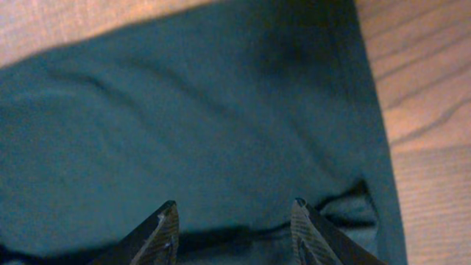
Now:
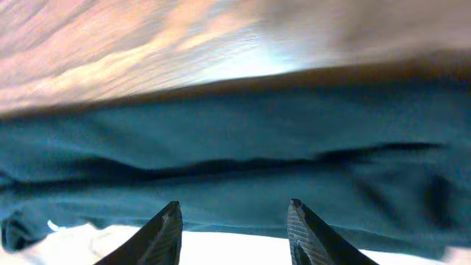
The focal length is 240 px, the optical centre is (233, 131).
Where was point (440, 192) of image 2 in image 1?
out of view
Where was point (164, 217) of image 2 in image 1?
on the gripper
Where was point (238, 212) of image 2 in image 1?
out of view
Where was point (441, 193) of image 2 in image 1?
out of view
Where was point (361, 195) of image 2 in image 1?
out of view
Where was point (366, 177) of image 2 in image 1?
out of view
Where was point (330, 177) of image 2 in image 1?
out of view
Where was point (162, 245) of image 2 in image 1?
on the gripper
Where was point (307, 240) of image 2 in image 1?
on the gripper
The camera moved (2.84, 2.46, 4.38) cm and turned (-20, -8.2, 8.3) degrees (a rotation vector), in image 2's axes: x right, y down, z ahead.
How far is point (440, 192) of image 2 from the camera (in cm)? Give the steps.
In image 1: out of view, so can't triangulate
Depth by eye ≈ 15.0 cm
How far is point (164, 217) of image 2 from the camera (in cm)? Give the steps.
In image 1: it moves with the camera, so can't triangulate
Depth by eye ≈ 7.7 cm
